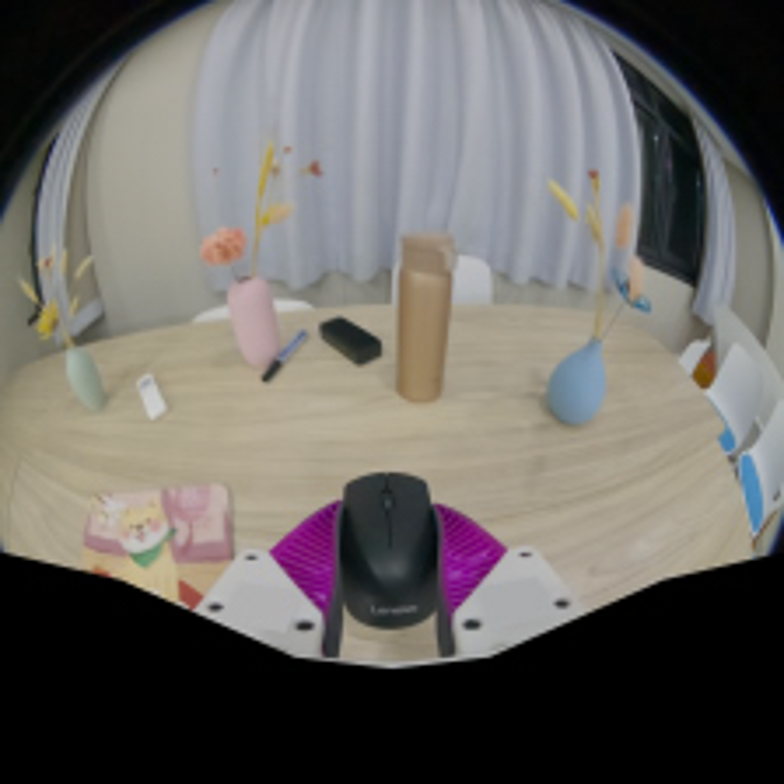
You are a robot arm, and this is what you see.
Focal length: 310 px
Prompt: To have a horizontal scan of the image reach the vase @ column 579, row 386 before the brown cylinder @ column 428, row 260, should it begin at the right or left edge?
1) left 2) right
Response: 2) right

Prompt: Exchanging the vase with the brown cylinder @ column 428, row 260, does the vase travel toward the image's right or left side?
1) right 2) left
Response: 2) left

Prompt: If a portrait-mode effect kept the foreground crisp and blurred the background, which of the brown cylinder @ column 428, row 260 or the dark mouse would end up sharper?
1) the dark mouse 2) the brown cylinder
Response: 1) the dark mouse

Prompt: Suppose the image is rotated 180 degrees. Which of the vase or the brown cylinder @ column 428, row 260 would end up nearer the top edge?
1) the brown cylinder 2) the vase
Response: 2) the vase

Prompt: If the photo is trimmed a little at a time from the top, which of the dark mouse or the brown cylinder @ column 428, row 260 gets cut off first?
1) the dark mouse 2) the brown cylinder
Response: 2) the brown cylinder

